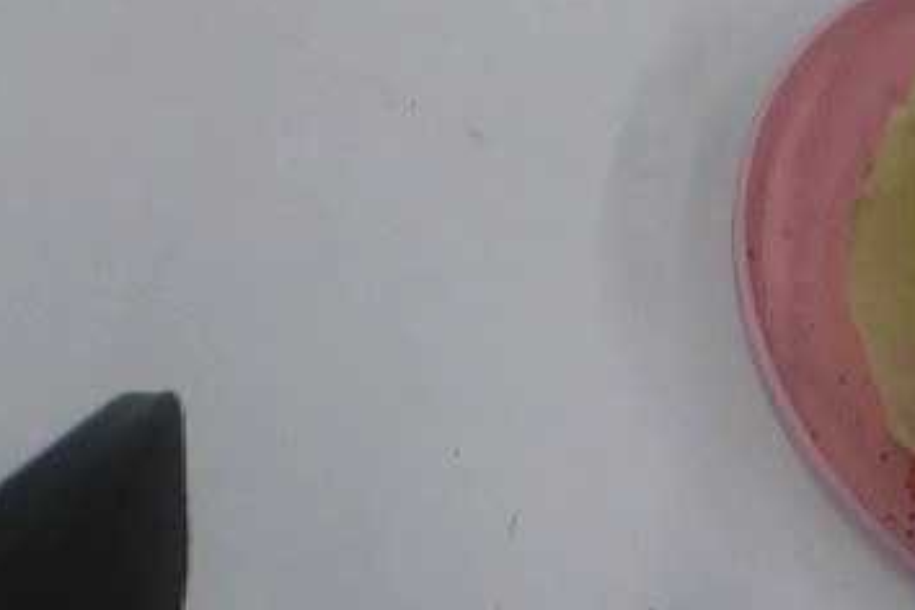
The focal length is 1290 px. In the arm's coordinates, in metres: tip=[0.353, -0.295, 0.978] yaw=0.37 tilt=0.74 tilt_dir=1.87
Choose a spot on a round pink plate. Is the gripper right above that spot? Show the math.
Round pink plate: at (843, 81)
Going straight down, the gripper lands at: (488, 598)
Gap right in the image ≈ 0.108 m
Gap up in the image ≈ 0.151 m
Image right, in the arm's axes = (cos(yaw), sin(yaw)) = (cos(0.37), sin(0.37)) = (0.932, 0.362)
Image up, in the arm's axes = (-sin(yaw), cos(yaw)) = (-0.362, 0.932)
Move = gap right × image right + gap up × image up = 0.108 × (0.932, 0.362) + 0.151 × (-0.362, 0.932) = (0.046, 0.180) m
Target = tip + move = (0.353, -0.295) + (0.046, 0.180) = (0.399, -0.115) m
Distance to move = √(0.046² + 0.180²) = 0.186 m
Lined up (within 0.02 m)? 0.186 ≥ 0.02, so no
